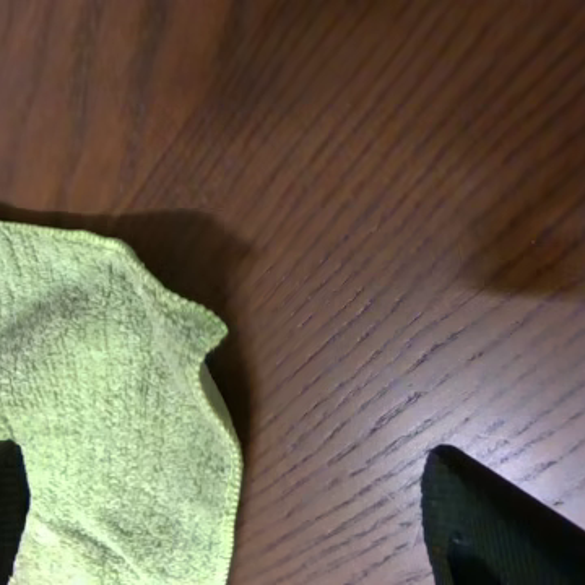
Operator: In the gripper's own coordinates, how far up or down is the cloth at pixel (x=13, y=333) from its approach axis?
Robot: 1 in down
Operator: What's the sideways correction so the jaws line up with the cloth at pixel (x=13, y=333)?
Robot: 3 in to the left
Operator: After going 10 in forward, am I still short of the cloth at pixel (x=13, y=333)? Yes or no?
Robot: no
